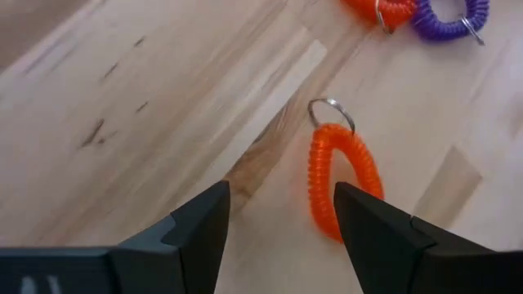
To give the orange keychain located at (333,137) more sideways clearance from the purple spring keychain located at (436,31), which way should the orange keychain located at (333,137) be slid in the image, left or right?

left

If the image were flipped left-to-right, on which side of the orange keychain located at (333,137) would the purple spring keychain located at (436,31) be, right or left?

left

